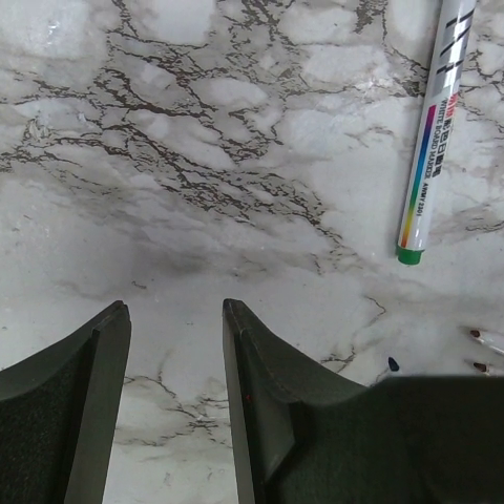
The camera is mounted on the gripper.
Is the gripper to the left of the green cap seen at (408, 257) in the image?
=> yes
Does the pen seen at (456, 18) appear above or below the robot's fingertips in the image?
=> In the image, the pen seen at (456, 18) is above the robot's fingertips.
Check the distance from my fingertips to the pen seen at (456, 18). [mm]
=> Roughly 139mm.
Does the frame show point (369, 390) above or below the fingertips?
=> In the frame, point (369, 390) is below the fingertips.
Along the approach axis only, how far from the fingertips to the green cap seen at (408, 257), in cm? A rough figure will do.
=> 3cm from the fingertips.
